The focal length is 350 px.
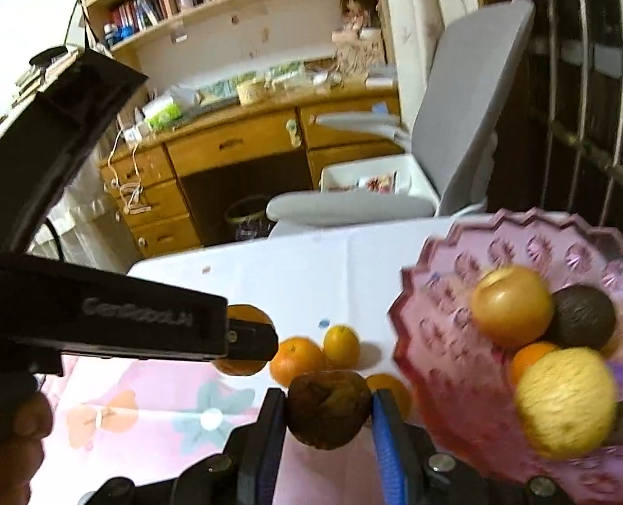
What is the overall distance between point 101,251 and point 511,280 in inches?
60.12

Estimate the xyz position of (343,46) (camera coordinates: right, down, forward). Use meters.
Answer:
(0.117, -0.862, 1.232)

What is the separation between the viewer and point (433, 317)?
238 millimetres

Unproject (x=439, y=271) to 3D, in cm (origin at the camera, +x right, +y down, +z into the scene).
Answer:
(10.3, 1.4, 26.3)

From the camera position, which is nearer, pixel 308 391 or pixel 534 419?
pixel 308 391

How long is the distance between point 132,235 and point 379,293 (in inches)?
56.06

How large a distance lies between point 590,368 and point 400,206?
347mm

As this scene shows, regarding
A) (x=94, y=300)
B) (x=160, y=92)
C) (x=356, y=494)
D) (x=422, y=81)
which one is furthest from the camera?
(x=160, y=92)

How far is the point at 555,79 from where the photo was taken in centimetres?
50.5

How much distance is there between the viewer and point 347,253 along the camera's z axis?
404mm

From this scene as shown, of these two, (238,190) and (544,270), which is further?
(238,190)

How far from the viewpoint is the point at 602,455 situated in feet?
0.425

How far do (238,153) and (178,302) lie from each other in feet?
3.705

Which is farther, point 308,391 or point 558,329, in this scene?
point 558,329

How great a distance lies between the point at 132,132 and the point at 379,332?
1423mm

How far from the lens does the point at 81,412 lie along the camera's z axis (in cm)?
28.3

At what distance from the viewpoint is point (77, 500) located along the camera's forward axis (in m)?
0.197

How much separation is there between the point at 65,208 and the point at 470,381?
1505mm

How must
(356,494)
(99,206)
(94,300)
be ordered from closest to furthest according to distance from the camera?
(94,300) → (356,494) → (99,206)

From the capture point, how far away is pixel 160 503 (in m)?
0.059

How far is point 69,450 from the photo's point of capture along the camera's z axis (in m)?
0.245

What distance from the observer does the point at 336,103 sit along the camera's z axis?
1007mm

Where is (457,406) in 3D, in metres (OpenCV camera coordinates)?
(0.089, 0.091, 0.179)
